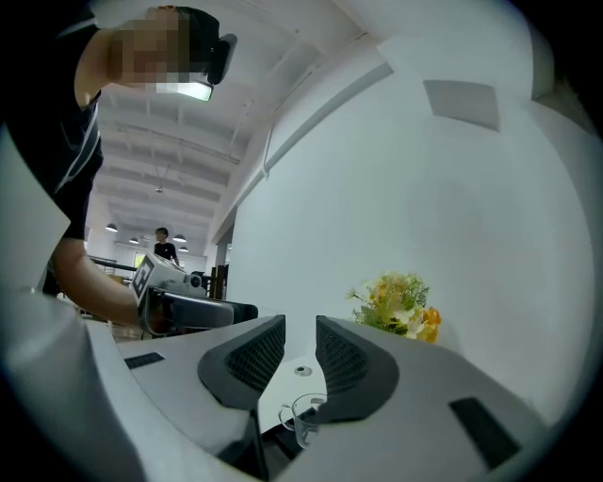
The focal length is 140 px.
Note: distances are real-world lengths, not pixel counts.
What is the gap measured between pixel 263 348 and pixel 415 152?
0.621 m

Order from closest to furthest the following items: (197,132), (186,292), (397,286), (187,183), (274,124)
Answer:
(186,292) → (397,286) → (274,124) → (197,132) → (187,183)

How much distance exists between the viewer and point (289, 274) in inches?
29.43

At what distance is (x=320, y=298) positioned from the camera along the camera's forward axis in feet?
1.847

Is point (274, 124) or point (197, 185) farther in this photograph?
point (197, 185)

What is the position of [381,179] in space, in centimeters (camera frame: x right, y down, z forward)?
(28.8, -22.9, 45.6)

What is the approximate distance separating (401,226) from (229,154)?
3.032m

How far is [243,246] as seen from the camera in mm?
1417

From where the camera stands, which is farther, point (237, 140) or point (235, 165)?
point (235, 165)

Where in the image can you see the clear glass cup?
(303, 414)

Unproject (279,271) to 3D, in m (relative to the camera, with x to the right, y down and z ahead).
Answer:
(-0.136, 0.177, 0.828)

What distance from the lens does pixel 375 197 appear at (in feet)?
1.533

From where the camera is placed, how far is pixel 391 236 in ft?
1.334

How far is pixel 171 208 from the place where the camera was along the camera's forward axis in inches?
147.25

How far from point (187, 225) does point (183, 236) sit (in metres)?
0.484

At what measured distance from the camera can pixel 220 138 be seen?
206.1cm

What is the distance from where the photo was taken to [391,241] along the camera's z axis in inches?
15.91

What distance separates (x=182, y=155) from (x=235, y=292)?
10.535 ft
